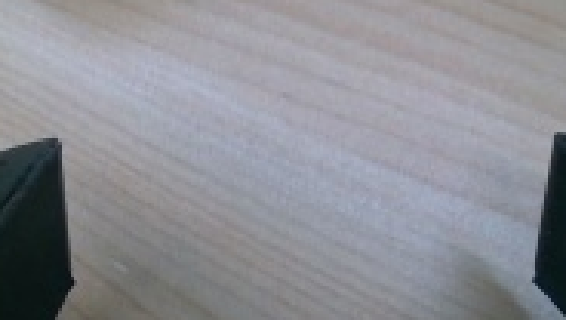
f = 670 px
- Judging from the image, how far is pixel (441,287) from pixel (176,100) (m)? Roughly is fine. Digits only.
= 0.06
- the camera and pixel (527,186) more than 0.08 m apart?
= yes
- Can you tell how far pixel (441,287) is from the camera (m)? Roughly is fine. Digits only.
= 0.11
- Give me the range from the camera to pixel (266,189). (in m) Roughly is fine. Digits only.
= 0.12
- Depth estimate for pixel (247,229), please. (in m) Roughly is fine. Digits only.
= 0.12
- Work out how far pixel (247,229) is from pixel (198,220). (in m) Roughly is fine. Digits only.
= 0.01
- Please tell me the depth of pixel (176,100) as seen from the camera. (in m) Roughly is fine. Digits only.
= 0.13
